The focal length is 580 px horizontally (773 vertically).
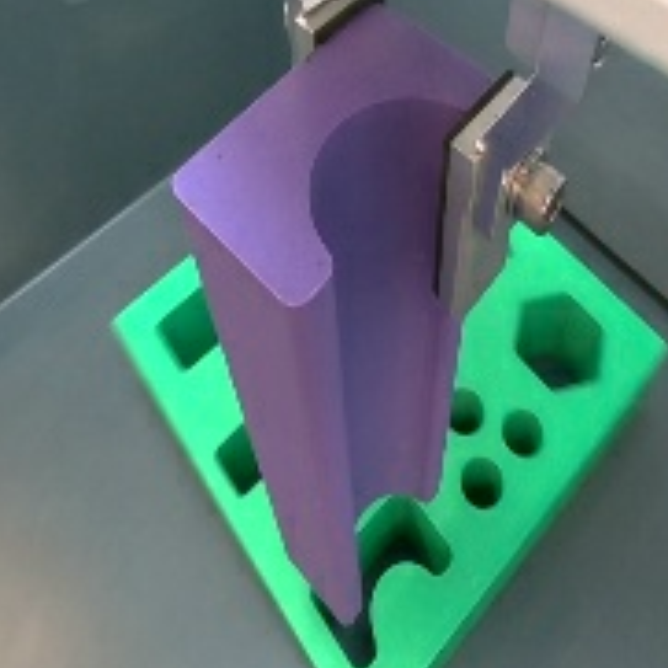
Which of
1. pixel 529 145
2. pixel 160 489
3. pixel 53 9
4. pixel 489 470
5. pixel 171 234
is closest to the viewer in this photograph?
pixel 529 145

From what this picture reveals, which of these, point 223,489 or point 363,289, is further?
point 223,489

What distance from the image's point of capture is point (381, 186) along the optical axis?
0.131 meters

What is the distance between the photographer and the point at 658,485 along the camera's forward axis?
329 millimetres

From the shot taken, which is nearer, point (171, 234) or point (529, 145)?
point (529, 145)

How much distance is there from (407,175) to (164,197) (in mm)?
371

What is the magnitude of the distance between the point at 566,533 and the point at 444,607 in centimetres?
10.2

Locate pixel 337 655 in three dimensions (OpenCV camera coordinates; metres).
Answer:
(0.002, 0.108, 0.258)

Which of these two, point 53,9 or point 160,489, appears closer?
point 160,489

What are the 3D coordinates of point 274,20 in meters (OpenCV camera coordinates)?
(-0.048, -0.196, 0.483)

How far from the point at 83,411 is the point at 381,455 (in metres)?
0.254

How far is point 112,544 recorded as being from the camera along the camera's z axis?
343 millimetres

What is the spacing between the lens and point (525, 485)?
0.285m

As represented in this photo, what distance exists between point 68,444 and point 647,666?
0.352m

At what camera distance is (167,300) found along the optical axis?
1.163 ft

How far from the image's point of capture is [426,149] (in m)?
0.125

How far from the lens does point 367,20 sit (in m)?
0.129

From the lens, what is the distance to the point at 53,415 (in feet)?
1.263

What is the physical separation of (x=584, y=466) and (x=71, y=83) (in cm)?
38.0

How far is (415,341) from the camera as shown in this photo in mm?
166

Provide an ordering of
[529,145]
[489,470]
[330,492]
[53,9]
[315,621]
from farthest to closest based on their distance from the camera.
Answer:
[53,9], [489,470], [315,621], [330,492], [529,145]

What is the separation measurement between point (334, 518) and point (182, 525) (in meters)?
0.214

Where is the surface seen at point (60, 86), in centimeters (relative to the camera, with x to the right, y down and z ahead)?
(-18.5, -12.7, 40.4)
